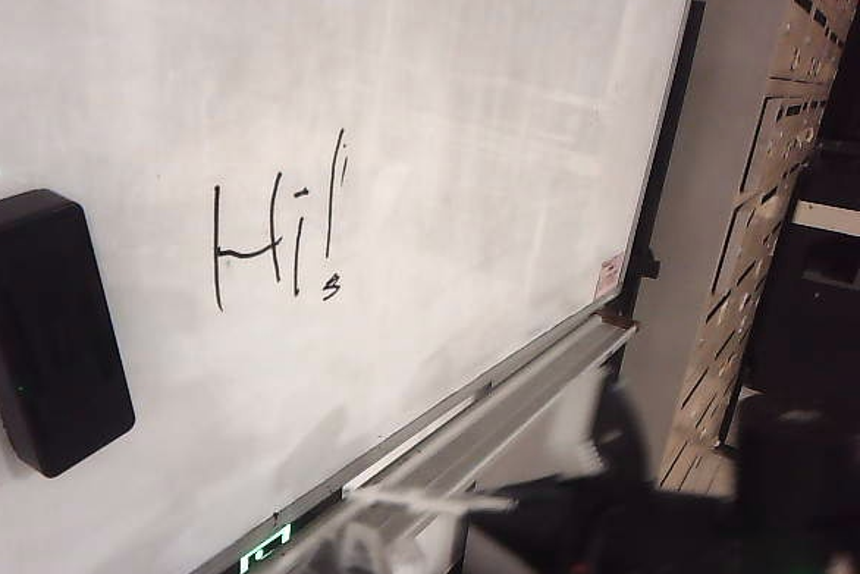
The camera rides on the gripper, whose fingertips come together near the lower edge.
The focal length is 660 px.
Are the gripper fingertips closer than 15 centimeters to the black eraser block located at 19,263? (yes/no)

No

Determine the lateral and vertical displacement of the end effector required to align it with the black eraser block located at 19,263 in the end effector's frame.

Left: 14.4 centimeters; down: 3.9 centimeters

